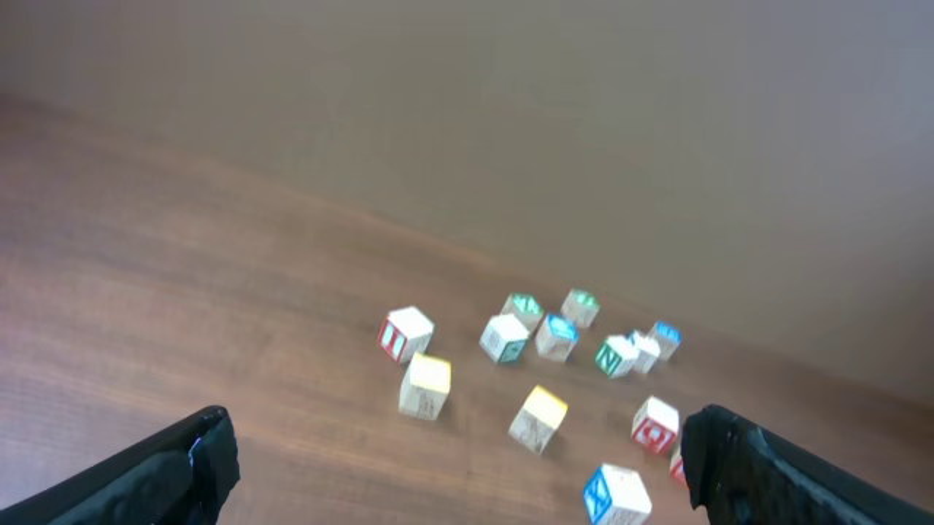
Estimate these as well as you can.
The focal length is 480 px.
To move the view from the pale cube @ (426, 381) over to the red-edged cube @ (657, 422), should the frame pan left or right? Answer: Right
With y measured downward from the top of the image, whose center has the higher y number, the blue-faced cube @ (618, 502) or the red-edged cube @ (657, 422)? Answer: The blue-faced cube
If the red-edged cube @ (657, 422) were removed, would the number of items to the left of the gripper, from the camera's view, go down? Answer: No
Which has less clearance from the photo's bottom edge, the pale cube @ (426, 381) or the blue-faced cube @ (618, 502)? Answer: The blue-faced cube
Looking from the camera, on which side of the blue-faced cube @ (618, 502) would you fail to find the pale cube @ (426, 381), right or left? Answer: Right
